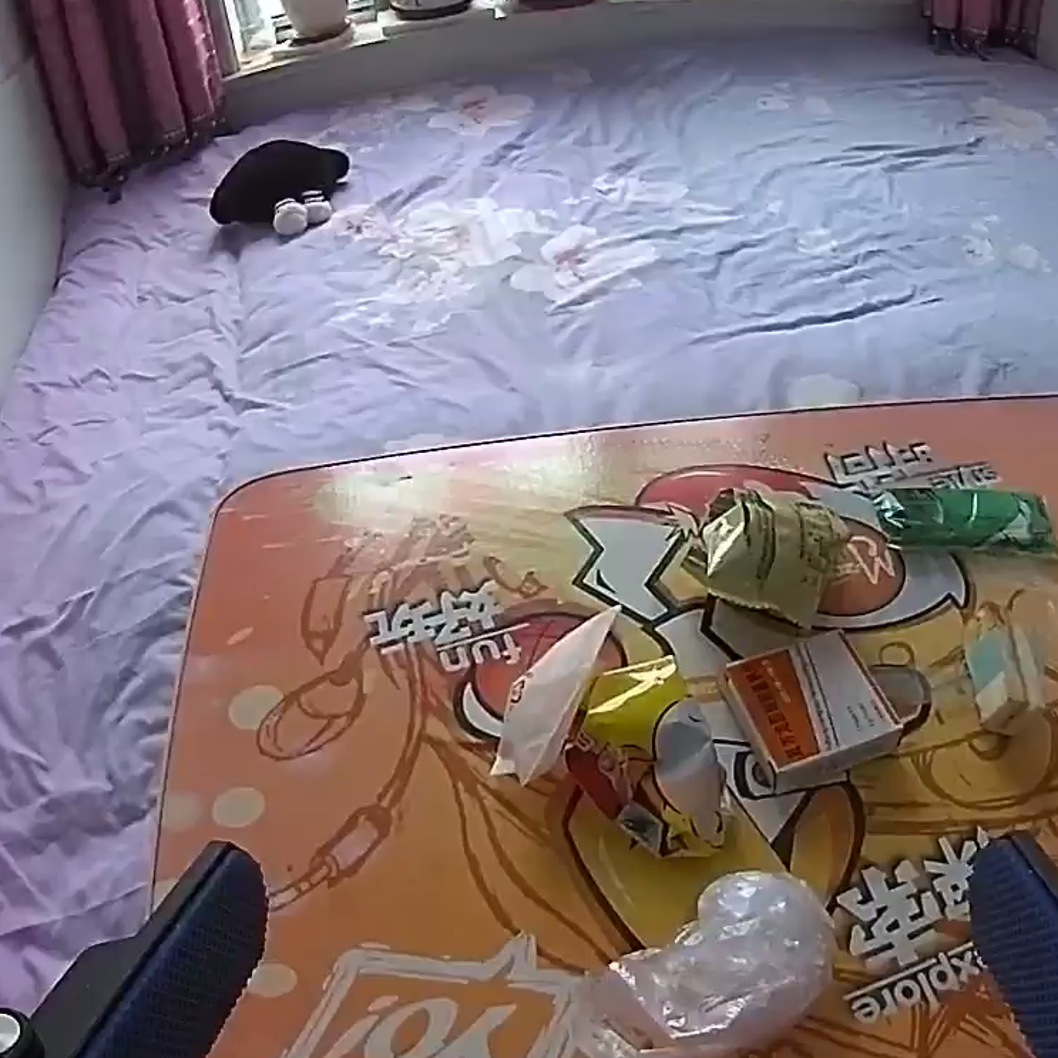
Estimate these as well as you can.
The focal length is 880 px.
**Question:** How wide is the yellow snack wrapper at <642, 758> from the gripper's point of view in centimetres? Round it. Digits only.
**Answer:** 5

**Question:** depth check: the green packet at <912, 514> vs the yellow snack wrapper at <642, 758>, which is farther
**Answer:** green packet

